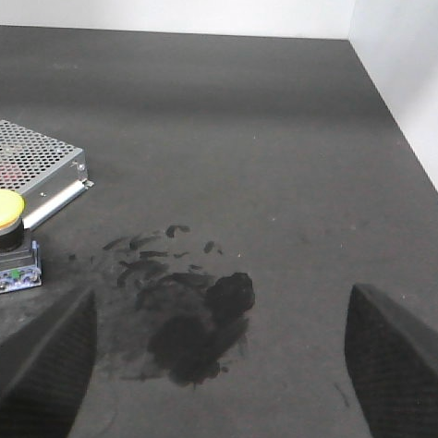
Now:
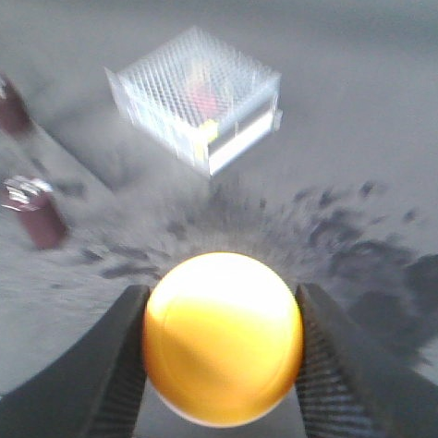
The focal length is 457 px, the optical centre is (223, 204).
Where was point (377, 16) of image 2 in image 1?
[182, 95]
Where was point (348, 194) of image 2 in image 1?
[155, 238]
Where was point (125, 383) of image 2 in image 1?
on the gripper
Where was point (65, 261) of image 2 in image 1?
out of view
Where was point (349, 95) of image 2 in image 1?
[157, 158]
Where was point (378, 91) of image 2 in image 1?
[182, 152]
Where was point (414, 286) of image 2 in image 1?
[212, 306]
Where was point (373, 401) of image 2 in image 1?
on the gripper
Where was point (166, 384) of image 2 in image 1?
moved
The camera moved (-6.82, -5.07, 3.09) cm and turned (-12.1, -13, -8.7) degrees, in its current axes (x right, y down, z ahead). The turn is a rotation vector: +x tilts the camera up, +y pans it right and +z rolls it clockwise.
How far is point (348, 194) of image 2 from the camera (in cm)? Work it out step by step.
Match in image 1: (155, 238)
Lens distortion: small
With the camera's turn undone = (155, 238) rotated by (12.1, 13, 8.7) degrees = (262, 138)
Disparity in x = 262 - 348 = -86 px
Pixels from centre = 262 - 223 = 39 px
Depth = (focal length · move right - pixels from centre · move ahead) / disparity = (457 · (-6.82) - 39 · 3.09) / (-86) = (-3116.74 - 120.51) / (-86) = -3237.25 / (-86) = 37.6 cm
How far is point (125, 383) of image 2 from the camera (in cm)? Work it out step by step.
Match in image 1: it moves with the camera, so can't triangulate
Estimated depth ≈ 8.7 cm
